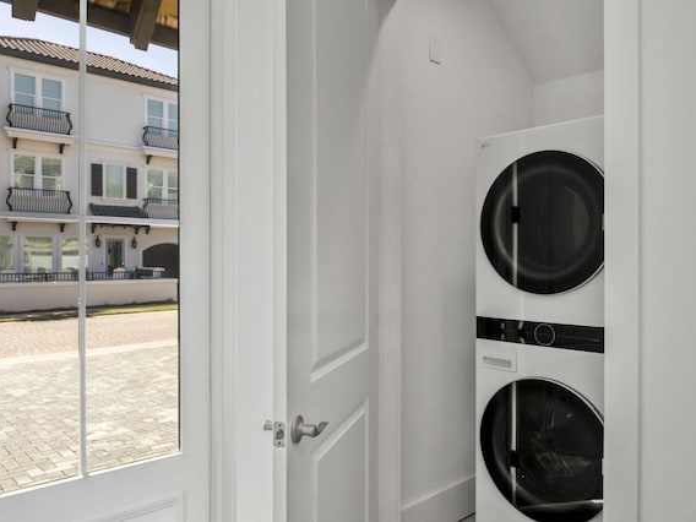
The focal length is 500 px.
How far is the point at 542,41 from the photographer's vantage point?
2617 millimetres

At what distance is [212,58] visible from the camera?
1383 mm

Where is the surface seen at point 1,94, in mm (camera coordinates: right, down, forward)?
(-775, -372, 1121)

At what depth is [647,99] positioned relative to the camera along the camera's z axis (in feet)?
3.22

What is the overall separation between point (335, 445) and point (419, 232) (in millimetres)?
1096

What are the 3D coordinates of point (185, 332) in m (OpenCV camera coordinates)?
(-0.44, 0.19, 1.36)

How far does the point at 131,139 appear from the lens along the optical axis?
1.30m

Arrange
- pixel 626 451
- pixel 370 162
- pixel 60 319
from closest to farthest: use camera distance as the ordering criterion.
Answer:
pixel 626 451 < pixel 60 319 < pixel 370 162

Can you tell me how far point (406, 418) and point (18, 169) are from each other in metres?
1.62

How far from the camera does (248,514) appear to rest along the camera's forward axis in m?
1.04

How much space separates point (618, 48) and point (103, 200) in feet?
4.02

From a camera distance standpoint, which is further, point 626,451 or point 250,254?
point 250,254

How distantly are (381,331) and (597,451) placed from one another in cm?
82

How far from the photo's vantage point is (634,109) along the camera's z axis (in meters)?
0.99

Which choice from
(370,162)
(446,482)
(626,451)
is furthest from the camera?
(446,482)

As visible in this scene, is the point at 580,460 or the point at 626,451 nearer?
the point at 626,451

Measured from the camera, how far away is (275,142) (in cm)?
101

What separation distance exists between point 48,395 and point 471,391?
5.91 feet

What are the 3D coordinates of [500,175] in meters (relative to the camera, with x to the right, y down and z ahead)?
(0.59, -0.33, 1.92)

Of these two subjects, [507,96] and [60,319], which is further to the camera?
[507,96]

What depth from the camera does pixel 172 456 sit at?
4.36ft

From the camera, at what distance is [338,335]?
4.39 feet

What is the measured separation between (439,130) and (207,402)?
1524mm
